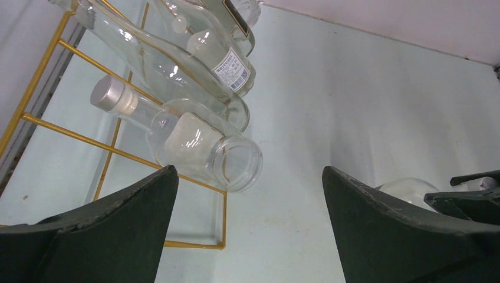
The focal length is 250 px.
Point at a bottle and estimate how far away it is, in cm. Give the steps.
Pixel: (197, 144)
Edge pixels: (91, 95), (260, 169)
Apparent size = √((260 − 91)² + (169 − 95)²) = 184 px
Actual size ≈ 23.0 cm
Depth = focal length × actual size / apparent size = 250 × 23.0 / 184 = 31.2 cm
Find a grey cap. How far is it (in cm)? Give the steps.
Pixel: (109, 86)
Edge pixels: (99, 107), (114, 77)
Apparent size = √((114 − 99)² + (107 − 77)²) = 34 px
Actual size ≈ 3.0 cm
Depth = focal length × actual size / apparent size = 250 × 3.0 / 34 = 22.1 cm
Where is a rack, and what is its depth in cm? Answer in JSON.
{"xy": [21, 115], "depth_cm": 20.1}
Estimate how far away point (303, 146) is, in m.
0.498
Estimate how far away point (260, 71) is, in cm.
55.4
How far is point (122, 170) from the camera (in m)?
0.400
